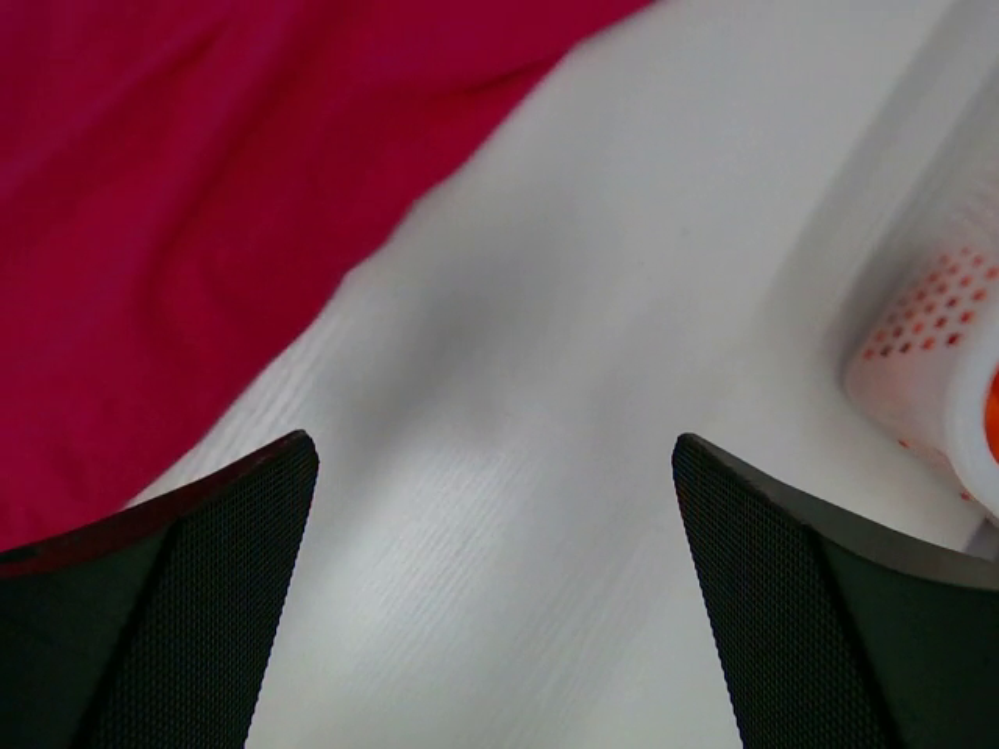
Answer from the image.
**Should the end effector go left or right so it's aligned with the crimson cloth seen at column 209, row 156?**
Left

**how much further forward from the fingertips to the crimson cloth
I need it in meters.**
Approximately 0.136 metres

